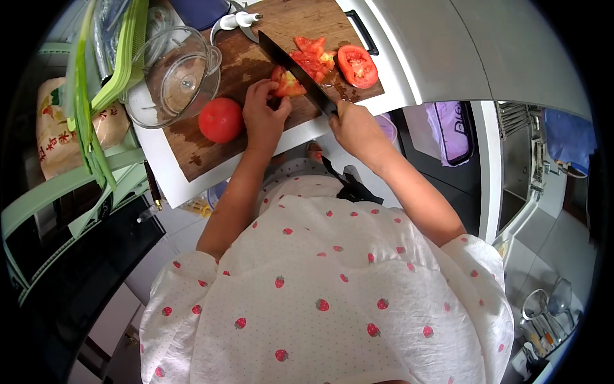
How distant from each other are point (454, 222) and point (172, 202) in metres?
0.56

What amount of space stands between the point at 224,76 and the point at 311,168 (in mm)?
436

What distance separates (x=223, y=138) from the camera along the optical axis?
1.025ft

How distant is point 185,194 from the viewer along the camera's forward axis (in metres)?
0.39

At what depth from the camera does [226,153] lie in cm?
35.7

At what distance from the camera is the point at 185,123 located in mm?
321

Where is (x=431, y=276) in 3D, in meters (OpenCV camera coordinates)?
(0.123, 0.073, 0.148)

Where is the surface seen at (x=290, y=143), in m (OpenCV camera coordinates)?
(-0.024, -0.112, 0.381)

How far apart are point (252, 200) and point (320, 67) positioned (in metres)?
0.27

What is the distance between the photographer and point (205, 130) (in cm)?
29.3

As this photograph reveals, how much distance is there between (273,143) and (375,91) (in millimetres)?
232

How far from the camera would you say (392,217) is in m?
0.22

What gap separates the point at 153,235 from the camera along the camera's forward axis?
117.0cm

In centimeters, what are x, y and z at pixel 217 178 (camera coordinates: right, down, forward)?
(-17.3, -4.4, 37.8)

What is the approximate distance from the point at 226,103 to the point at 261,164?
0.396ft

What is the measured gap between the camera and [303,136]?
378 millimetres

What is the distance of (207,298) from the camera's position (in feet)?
0.48

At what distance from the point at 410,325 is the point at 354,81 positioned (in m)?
0.35
